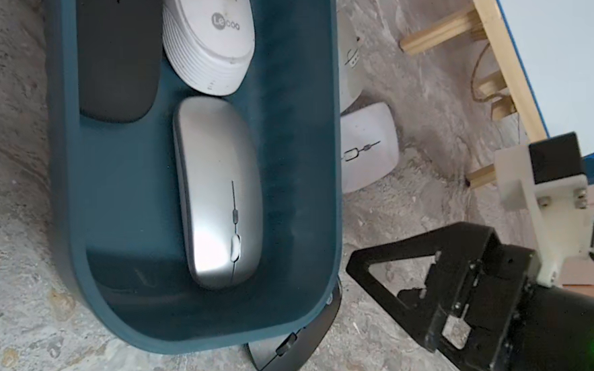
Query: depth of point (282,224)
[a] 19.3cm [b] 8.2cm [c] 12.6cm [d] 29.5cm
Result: [d] 29.5cm
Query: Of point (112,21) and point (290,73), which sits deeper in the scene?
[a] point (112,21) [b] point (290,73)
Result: [b] point (290,73)
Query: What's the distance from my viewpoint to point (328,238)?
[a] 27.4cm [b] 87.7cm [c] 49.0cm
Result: [a] 27.4cm
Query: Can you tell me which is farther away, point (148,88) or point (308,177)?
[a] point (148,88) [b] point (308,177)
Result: [b] point (308,177)
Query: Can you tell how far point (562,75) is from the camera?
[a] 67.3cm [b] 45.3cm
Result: [b] 45.3cm
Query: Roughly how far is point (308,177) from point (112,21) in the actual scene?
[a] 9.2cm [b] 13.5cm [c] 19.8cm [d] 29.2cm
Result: [b] 13.5cm
